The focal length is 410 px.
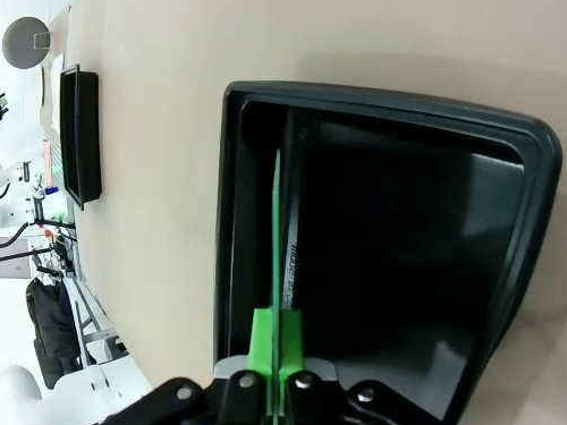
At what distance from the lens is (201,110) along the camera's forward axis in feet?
0.84

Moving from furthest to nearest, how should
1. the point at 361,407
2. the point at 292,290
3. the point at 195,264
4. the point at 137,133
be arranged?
the point at 137,133, the point at 195,264, the point at 292,290, the point at 361,407

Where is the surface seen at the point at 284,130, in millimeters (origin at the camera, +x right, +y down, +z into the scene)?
(0, -38, 187)

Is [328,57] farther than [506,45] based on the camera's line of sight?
Yes

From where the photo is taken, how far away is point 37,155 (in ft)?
7.29

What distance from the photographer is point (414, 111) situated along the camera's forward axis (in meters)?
0.11

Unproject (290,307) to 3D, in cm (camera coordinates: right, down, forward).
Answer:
(0.4, 4.8, 20.3)

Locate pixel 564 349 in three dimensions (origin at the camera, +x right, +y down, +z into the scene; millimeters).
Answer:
(89, 42, 101)

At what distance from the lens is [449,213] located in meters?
0.13

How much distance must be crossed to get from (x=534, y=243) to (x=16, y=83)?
3.32m

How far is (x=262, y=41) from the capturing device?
19.7 centimetres

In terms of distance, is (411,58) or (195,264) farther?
(195,264)

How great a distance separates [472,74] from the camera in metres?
0.12

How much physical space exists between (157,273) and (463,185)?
0.31 metres

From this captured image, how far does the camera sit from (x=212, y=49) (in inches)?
9.25

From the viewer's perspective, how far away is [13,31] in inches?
54.86

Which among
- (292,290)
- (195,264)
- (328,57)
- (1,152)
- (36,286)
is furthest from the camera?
(1,152)

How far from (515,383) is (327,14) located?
0.532 ft

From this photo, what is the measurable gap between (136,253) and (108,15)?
278 mm

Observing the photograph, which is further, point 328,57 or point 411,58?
point 328,57

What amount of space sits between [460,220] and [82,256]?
740mm

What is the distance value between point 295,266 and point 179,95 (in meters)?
0.16

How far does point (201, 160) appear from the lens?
0.872ft
